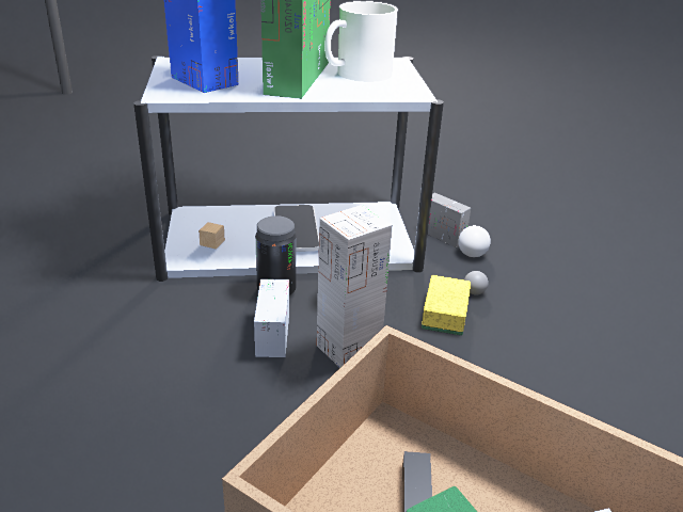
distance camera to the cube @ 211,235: 119.1 centimeters.
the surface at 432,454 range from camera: 84.6 centimeters.
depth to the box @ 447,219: 125.7 centimeters.
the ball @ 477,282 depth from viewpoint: 111.9 centimeters.
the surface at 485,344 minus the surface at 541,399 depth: 26.8 centimeters.
